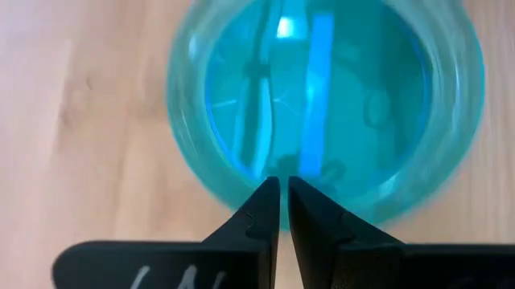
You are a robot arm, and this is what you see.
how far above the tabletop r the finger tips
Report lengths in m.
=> 0.030 meters
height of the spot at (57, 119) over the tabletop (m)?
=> 0.000 meters
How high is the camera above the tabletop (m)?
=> 0.142 meters
